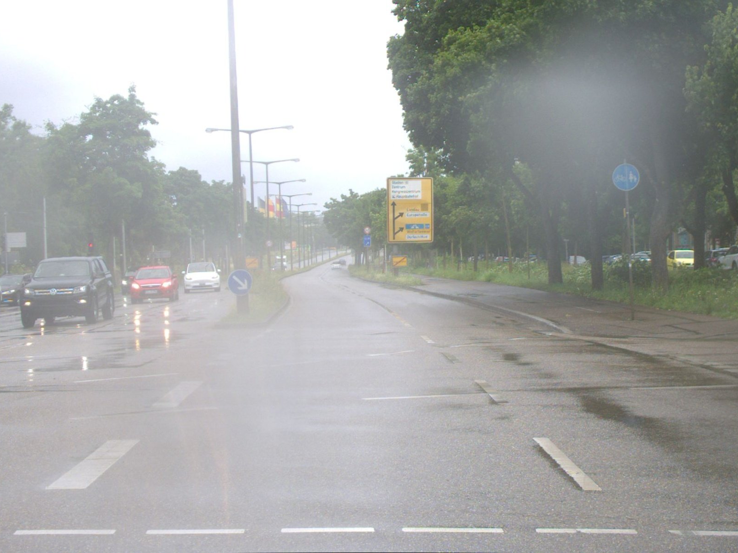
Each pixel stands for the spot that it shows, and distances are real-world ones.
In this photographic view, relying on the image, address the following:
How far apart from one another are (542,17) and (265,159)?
1745 cm

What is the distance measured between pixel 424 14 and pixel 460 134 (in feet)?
16.5

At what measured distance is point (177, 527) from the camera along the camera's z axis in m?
8.78

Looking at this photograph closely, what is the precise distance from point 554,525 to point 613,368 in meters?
11.3

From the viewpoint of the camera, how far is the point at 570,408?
15.2 m

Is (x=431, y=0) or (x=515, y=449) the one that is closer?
(x=515, y=449)

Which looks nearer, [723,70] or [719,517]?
[719,517]

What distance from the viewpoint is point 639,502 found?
31.3 ft

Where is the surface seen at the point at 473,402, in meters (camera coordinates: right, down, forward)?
(1.05, 1.26, 15.79)

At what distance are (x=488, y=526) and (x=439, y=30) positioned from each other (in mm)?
56687

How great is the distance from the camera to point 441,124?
204 feet

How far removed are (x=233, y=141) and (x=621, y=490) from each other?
1058 inches

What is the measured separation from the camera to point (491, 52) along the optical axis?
52.7 meters

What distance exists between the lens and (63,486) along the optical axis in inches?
404

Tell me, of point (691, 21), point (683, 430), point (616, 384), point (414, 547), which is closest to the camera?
point (414, 547)

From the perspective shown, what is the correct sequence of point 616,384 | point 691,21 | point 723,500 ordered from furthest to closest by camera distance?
point 691,21, point 616,384, point 723,500

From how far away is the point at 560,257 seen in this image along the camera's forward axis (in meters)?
63.8

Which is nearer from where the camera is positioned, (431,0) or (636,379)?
(636,379)

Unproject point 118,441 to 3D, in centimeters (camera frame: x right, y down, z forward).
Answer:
(-204, 133, 1281)

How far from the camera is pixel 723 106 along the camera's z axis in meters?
35.8

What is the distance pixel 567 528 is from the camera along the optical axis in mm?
8808

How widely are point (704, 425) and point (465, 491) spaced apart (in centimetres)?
404

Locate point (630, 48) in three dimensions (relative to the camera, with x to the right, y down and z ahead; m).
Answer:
(6.83, -5.92, 41.32)
